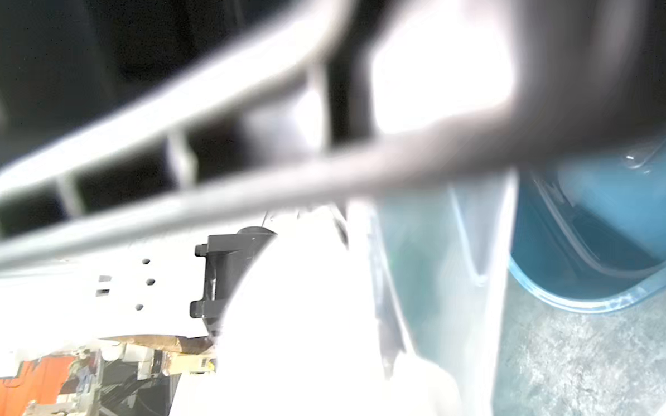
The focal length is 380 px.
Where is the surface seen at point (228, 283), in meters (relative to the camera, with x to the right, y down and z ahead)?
(-0.074, 0.053, 0.309)

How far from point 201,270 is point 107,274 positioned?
0.057 meters

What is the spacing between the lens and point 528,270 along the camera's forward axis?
170 mm

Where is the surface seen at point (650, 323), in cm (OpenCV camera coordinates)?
(16.7, 5.8, 16.8)

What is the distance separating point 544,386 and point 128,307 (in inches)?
11.34

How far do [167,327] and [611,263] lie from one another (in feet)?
1.006

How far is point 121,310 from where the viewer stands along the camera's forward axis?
1.002 feet

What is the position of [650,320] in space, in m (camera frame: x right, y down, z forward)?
(0.167, 0.056, 0.169)

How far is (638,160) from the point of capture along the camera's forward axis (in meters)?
0.182

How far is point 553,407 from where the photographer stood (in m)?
0.209

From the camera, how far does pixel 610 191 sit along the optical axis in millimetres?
193

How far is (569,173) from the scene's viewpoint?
216mm

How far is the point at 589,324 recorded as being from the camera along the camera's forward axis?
7.73 inches

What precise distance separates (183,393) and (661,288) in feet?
2.315

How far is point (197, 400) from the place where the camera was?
634mm

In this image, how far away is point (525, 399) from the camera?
0.225 m

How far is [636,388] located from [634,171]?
4.34 inches
